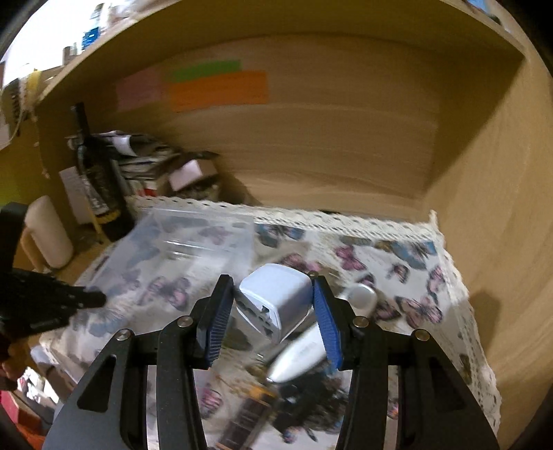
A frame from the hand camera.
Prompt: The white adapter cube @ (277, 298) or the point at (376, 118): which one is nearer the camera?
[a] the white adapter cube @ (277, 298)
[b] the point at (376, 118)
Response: a

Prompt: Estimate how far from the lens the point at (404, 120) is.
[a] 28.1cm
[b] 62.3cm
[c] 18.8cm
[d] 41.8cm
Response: a

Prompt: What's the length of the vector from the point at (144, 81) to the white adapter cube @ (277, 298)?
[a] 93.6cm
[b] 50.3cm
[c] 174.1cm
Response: b

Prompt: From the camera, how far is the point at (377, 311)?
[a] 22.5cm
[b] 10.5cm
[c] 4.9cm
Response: a

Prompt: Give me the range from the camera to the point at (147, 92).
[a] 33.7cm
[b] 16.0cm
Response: a

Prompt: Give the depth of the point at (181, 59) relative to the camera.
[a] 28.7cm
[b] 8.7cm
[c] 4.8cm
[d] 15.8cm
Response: a

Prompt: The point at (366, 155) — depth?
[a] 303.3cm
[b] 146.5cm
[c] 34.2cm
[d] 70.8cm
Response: c

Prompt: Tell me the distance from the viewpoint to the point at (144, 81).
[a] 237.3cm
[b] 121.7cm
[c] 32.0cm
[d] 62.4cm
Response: c

